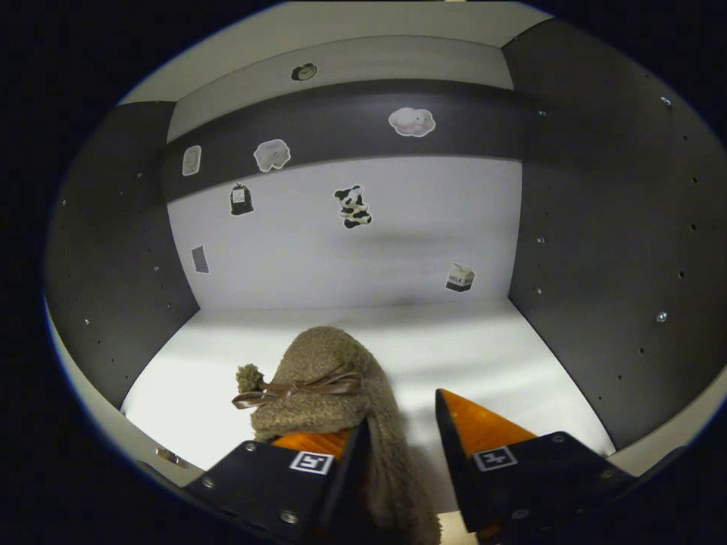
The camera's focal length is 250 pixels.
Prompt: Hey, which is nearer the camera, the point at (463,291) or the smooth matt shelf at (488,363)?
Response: The smooth matt shelf at (488,363).

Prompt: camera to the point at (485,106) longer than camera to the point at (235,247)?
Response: No.

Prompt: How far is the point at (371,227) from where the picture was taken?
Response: 279 millimetres.

